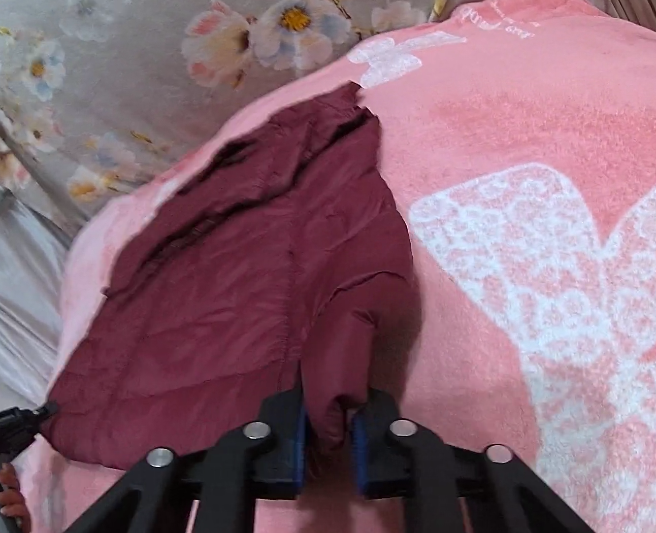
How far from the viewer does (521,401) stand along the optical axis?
4.05 inches

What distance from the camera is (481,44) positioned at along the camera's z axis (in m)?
0.355

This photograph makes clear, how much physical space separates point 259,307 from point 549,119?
0.268m

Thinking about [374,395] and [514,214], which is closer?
[374,395]

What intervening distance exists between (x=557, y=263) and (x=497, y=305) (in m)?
0.040

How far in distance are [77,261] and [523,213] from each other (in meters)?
0.954

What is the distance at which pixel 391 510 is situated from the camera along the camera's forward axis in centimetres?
9.3

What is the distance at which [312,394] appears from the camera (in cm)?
9.3

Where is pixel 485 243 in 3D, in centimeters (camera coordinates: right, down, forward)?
(8.7, -1.4, 16.0)

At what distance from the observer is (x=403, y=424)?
0.245 ft

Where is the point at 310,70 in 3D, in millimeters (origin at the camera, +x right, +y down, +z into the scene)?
(-40, -460, 636)

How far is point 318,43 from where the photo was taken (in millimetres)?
580

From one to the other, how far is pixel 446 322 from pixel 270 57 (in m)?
0.693

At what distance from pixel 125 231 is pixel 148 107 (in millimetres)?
309

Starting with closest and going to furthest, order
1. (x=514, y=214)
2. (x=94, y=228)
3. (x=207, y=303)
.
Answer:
1. (x=514, y=214)
2. (x=207, y=303)
3. (x=94, y=228)

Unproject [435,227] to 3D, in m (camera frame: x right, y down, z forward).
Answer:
(0.067, -0.025, 0.188)

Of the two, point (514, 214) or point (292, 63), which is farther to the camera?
point (292, 63)

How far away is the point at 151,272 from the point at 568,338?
1.332 feet

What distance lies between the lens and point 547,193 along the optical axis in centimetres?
15.2

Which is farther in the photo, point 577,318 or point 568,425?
point 577,318

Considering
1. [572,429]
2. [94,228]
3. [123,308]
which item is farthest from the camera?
[94,228]

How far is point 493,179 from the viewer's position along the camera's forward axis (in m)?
0.183

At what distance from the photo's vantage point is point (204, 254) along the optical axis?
0.965ft
